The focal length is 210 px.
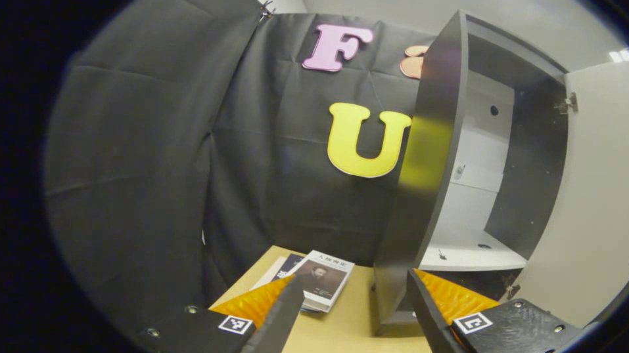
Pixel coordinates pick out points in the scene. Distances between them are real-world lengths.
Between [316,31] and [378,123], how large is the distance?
66.3cm

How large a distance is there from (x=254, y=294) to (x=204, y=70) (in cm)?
97.1

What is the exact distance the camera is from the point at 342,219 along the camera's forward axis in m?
0.866

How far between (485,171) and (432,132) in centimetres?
35.8

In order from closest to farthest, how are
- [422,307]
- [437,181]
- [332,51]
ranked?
1. [422,307]
2. [437,181]
3. [332,51]

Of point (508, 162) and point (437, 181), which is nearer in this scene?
point (437, 181)

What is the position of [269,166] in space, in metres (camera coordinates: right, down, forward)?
(-0.196, -0.046, 0.899)

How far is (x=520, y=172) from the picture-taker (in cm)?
41.8

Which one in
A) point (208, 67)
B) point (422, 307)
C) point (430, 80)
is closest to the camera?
point (422, 307)

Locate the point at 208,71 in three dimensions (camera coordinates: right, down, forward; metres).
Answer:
(-0.499, -0.517, 0.737)

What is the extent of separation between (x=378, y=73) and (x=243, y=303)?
1.001 meters

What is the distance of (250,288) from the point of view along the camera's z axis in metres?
0.610

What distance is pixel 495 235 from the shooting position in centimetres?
48.2

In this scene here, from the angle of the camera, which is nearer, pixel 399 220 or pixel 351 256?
pixel 399 220

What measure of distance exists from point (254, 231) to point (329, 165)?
501 millimetres

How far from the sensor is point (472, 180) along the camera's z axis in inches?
21.61

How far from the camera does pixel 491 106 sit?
19.73 inches

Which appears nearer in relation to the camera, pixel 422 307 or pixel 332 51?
pixel 422 307

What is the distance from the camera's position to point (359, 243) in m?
0.868

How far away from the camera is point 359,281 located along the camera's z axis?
73.9cm

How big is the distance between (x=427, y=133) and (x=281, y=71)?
2.475ft

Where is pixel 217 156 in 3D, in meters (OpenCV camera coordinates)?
(-0.454, -0.102, 0.901)

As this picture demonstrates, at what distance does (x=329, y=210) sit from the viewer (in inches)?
34.24
